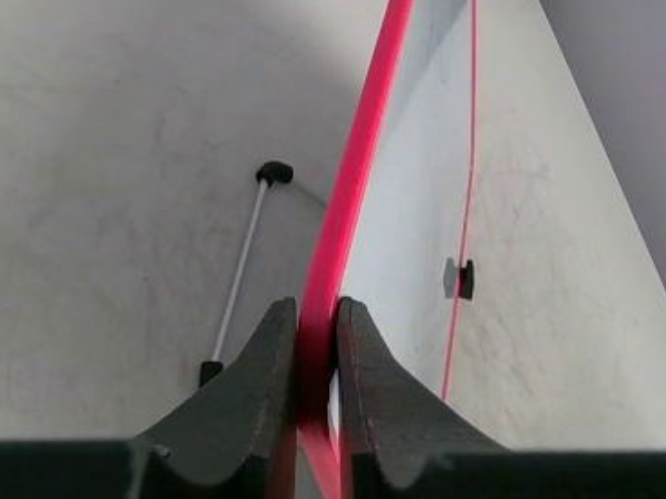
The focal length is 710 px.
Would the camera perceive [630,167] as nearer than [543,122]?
No

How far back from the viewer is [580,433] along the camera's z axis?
58.5 centimetres

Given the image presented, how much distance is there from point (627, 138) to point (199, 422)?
910 millimetres

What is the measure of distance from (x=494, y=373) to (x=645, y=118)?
509 mm

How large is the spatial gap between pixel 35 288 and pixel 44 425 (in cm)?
5.6

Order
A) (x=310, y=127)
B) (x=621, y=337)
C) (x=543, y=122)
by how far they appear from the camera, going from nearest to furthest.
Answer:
(x=310, y=127) < (x=621, y=337) < (x=543, y=122)

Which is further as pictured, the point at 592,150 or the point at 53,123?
the point at 592,150

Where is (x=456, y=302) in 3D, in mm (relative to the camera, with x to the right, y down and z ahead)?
(89, 38, 512)

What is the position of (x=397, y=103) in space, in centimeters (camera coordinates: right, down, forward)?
(1.8, -4.1, 19.8)

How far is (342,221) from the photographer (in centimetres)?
14.8

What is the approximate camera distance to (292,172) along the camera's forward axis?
0.431m

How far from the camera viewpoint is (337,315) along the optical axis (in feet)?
0.439

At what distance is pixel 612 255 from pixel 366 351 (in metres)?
0.728

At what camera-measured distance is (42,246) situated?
302 mm

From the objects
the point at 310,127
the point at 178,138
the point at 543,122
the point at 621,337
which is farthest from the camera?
the point at 543,122

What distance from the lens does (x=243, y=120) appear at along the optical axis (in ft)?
1.390

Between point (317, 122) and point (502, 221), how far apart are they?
8.74 inches

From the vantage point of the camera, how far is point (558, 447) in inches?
21.66

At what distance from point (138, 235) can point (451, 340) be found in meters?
0.238

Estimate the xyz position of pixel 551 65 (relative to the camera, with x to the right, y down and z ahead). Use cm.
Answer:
(26.7, -22.5, 86.6)

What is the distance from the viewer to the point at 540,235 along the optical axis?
0.663m

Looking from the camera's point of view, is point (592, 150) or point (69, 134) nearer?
point (69, 134)

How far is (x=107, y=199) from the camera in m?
0.334
